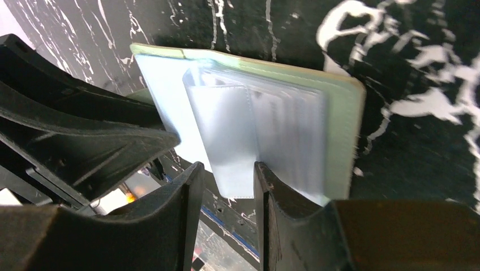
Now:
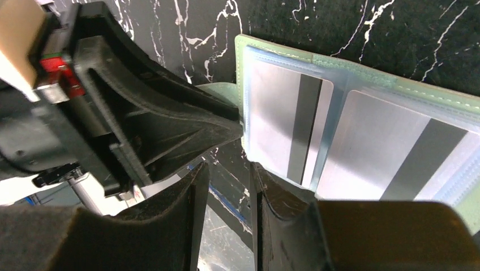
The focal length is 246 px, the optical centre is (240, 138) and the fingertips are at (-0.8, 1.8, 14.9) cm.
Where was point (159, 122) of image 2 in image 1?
[82, 141]
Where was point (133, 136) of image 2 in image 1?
[46, 159]
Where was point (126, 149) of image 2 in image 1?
[44, 172]
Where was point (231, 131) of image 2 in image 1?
[164, 140]
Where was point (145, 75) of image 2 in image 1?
[66, 92]
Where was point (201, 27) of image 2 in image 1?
[125, 47]
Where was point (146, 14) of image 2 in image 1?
[90, 44]
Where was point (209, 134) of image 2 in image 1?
[141, 146]
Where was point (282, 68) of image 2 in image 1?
[168, 67]
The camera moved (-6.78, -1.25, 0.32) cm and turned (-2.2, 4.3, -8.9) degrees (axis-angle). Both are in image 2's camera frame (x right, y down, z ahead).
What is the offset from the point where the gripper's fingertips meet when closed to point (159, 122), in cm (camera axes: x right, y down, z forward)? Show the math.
Same point in image 1: (82, 141)
Lens distortion: small
Without the rotation = (82, 141) rotated by (2.2, -4.3, 8.9) degrees = (57, 104)
Disparity in x = 57 - 159 = -102 px
Pixels from centre = 57 - 240 = -183 px
Depth = (focal length * move right - pixels from centre * move ahead) / disparity = (246 * (-6.78) - (-183) * 0.32) / (-102) = (-1667.88 - (-58.56)) / (-102) = -1609.32 / (-102) = 15.8 cm
Right of the camera = (x - centre x) * depth / focal length = (159 - 240) * 15.8 / 246 = -5.2 cm
Down from the camera = (y - centre y) * depth / focal length = (122 - 138) * 15.8 / 246 = -1.0 cm
From the fingertips = (right, down, depth) - fingertips = (-5.2, -1.0, 15.8) - (-0.8, 1.8, 14.9) = (-4.4, -2.8, 0.9) cm
Would the fingertips close on that exact spot? no
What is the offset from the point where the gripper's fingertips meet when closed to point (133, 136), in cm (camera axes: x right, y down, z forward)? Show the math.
Same point in image 1: (46, 159)
Lens distortion: small
Without the rotation = (46, 159) rotated by (2.2, -4.3, 8.9) degrees = (14, 117)
Disparity in x = 14 - 133 = -119 px
Pixels from centre = 14 - 240 = -226 px
Depth = (focal length * move right - pixels from centre * move ahead) / disparity = (246 * (-6.78) - (-226) * 0.32) / (-119) = (-1667.88 - (-72.32)) / (-119) = -1595.56 / (-119) = 13.4 cm
Right of the camera = (x - centre x) * depth / focal length = (133 - 240) * 13.4 / 246 = -5.8 cm
Down from the camera = (y - centre y) * depth / focal length = (136 - 138) * 13.4 / 246 = -0.1 cm
From the fingertips = (right, down, depth) - fingertips = (-5.8, -0.1, 13.4) - (-0.8, 1.8, 14.9) = (-5.0, -1.9, -1.5) cm
Would the fingertips close on that exact spot? no
